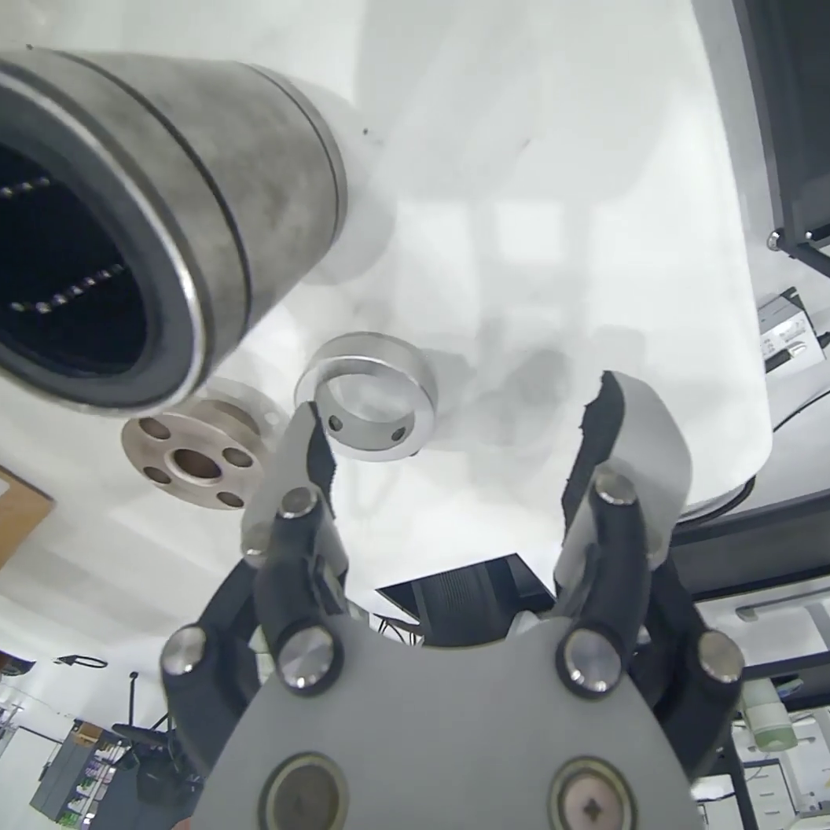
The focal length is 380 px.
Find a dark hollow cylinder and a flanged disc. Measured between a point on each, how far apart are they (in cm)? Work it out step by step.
Dark hollow cylinder: pixel (234, 180), depth ≈ 5.5 cm
Flanged disc: pixel (189, 465), depth ≈ 14.9 cm
Difference in the image plane ≈ 9.5 cm
Depth difference = 14.9 - 5.5 = 9.4 cm
Straight-line distance = √(difference in the image plane² + depth difference²) = √(9.5² + 9.4²) = 13.4 cm
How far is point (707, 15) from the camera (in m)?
0.465
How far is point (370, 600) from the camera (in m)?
0.808
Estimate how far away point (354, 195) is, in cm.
10.0
